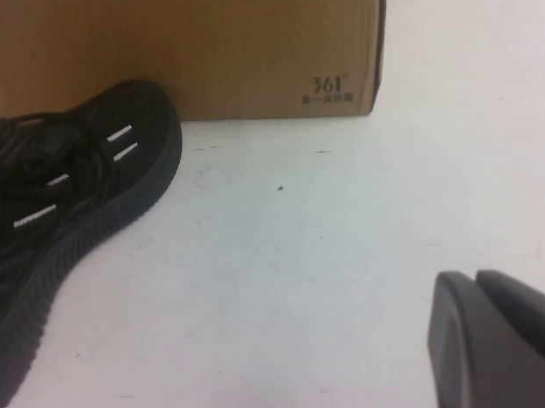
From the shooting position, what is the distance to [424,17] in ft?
1.701

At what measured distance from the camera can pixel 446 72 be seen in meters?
0.435

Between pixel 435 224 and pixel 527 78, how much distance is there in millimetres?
189

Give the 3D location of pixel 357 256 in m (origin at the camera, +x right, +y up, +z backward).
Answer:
(0.047, -0.029, -0.290)

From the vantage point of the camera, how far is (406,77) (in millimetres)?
436

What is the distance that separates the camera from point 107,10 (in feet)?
1.202

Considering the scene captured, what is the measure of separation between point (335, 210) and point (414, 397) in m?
0.126

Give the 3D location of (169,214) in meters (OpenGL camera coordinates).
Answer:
(-0.065, -0.007, -0.331)

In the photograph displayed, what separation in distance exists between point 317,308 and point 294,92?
191mm

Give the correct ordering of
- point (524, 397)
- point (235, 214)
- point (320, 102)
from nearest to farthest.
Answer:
1. point (524, 397)
2. point (235, 214)
3. point (320, 102)

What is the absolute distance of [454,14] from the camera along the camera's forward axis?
0.516 metres

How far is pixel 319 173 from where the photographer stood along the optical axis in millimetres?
351

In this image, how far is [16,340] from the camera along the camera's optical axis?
25.6 cm

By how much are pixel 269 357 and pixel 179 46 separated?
0.781ft

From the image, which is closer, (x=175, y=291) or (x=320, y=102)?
(x=175, y=291)

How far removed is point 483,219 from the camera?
30.3 cm

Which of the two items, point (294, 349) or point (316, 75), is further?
point (316, 75)
